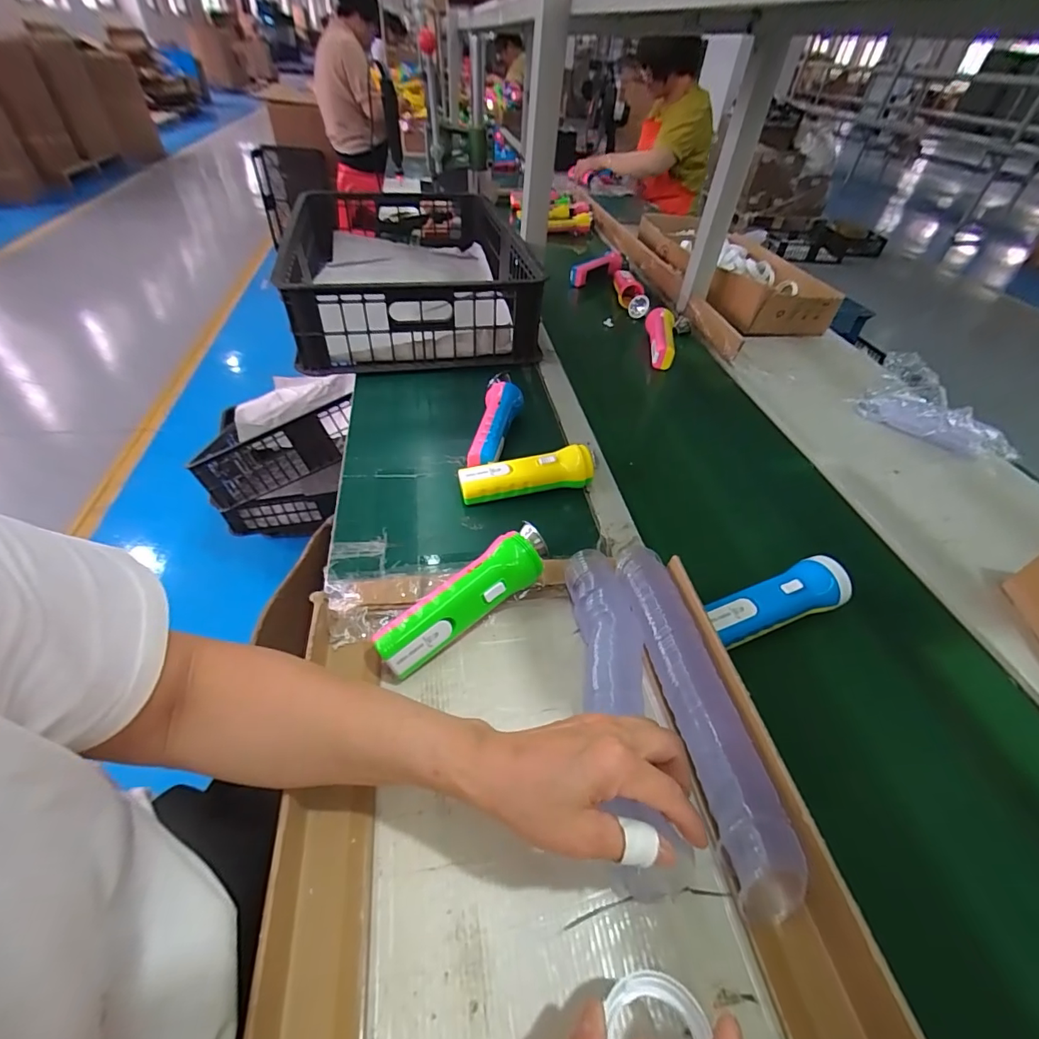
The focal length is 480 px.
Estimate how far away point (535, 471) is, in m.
0.555
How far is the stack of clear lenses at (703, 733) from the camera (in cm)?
38.9
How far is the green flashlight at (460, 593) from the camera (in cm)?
42.7
